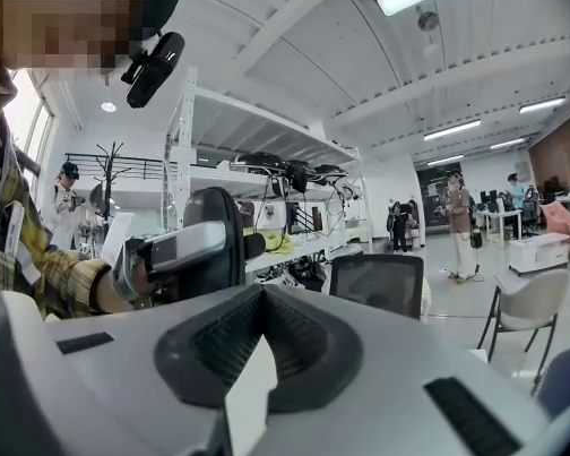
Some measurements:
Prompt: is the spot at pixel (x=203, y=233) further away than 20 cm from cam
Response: no

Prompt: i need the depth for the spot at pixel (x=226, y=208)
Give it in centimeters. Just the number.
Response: 16.1

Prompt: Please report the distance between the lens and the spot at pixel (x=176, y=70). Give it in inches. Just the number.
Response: 49.7

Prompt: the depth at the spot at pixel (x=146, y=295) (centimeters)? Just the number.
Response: 14.7

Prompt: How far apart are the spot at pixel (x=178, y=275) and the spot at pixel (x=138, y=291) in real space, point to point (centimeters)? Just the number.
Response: 5.9

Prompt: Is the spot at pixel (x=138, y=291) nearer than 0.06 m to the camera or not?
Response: no

